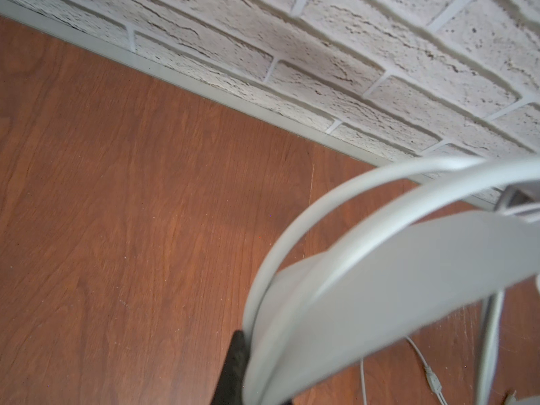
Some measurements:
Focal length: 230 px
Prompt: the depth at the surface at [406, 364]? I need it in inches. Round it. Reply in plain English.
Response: About 14 in.

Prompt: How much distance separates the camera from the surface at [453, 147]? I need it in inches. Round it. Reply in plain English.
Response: 16 in, roughly.

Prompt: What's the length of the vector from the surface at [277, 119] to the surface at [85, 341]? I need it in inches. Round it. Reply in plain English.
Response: Just about 14 in.

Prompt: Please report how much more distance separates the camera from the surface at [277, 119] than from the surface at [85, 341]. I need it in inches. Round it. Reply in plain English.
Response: It's 7 in farther away.

